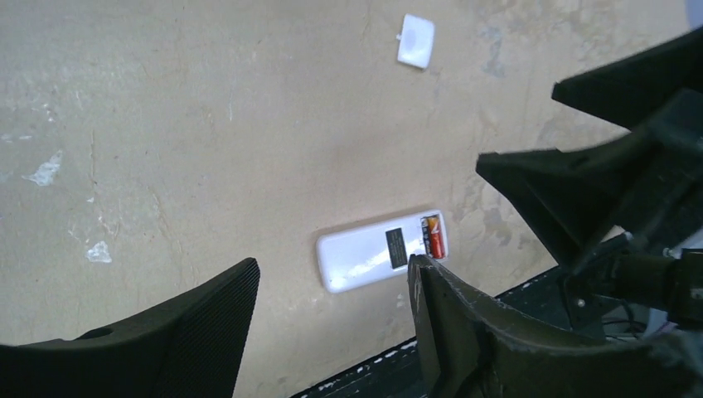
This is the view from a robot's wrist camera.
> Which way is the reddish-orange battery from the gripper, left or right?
Right.
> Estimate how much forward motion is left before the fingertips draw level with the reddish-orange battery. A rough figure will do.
14 cm.
